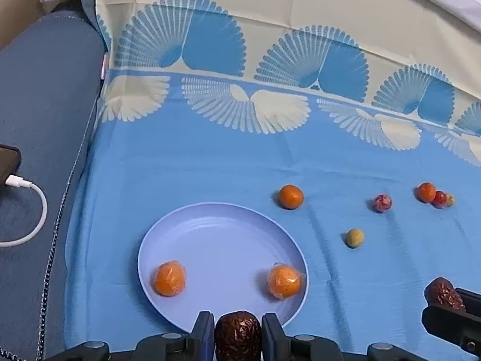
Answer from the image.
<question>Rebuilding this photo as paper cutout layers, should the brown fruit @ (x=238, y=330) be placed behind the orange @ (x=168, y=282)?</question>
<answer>No</answer>
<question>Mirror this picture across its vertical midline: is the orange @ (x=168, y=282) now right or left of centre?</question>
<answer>Right</answer>
